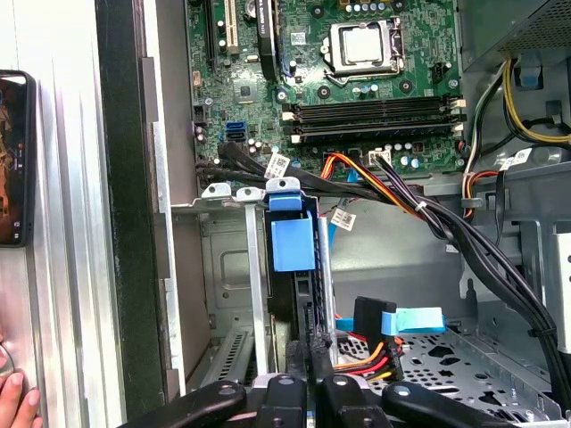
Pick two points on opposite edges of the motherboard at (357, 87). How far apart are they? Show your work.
Actual size ~ 24.4 cm
Edge pixels: (193, 87), (460, 87)
Size in pixels = 460 - 193 = 267 px
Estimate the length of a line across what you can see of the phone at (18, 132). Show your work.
Actual size ~ 16.4 cm
Edge pixels: (18, 71), (18, 246)
Size in pixels = 246 - 71 = 175 px
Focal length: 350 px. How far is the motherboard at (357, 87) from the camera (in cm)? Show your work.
Distance = focal length * actual size / size in pixels = 350 * 24.4 / 267 = 32.0 cm
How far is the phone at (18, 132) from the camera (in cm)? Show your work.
Distance = focal length * actual size / size in pixels = 350 * 16.4 / 175 = 32.8 cm
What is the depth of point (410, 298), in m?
0.34
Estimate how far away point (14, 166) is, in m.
0.33
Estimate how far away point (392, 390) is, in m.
0.11
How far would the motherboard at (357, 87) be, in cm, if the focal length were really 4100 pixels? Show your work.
Distance = focal length * actual size / size in pixels = 4100 * 24.4 / 267 = 374.7 cm
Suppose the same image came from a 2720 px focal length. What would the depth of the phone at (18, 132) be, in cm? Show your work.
Distance = focal length * actual size / size in pixels = 2720 * 16.4 / 175 = 254.9 cm
